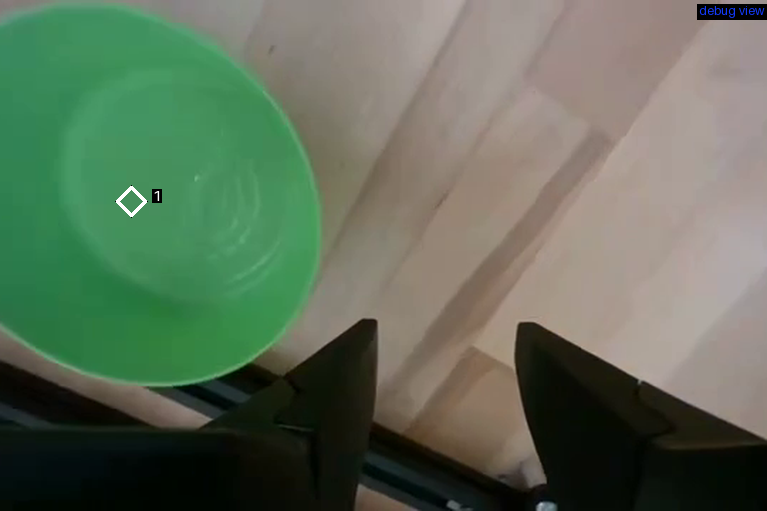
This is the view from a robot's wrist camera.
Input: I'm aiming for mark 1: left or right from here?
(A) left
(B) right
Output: A
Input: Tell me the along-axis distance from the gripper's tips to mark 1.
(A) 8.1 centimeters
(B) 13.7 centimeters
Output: A
